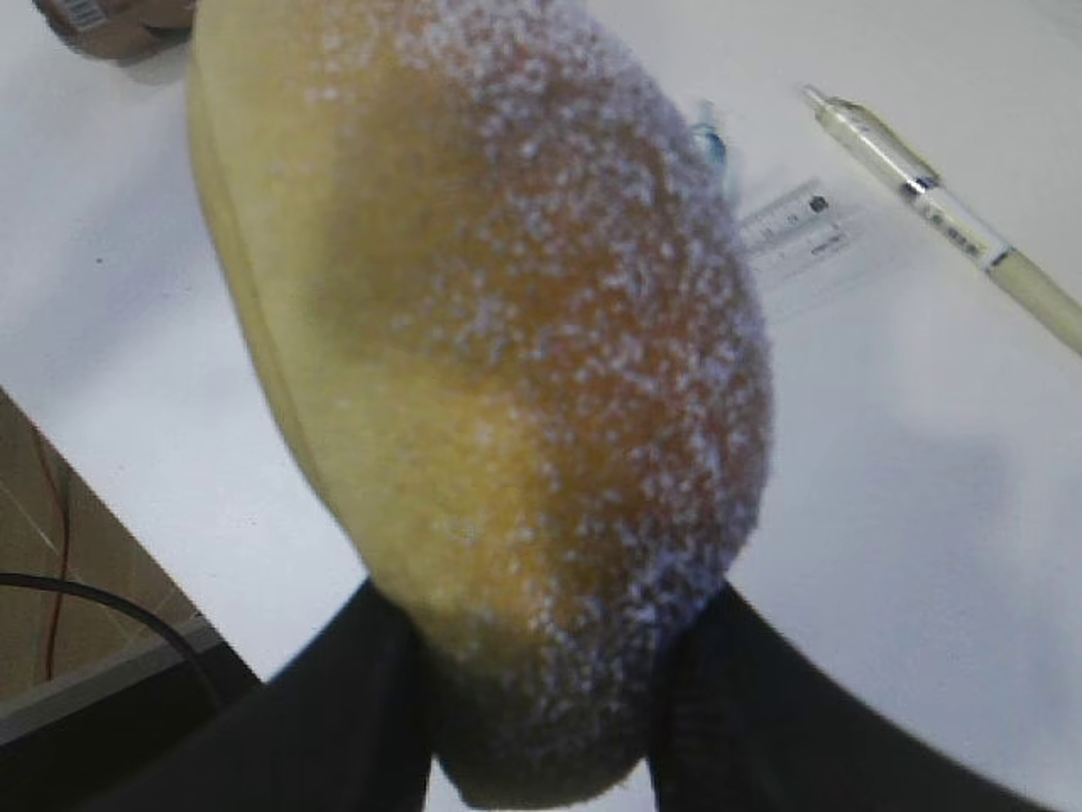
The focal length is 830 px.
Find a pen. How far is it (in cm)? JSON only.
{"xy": [854, 127], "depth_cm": 31.0}
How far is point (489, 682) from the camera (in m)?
0.08
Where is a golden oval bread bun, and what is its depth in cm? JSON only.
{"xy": [494, 295], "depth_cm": 7.5}
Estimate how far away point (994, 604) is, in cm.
26.1
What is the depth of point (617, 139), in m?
0.08
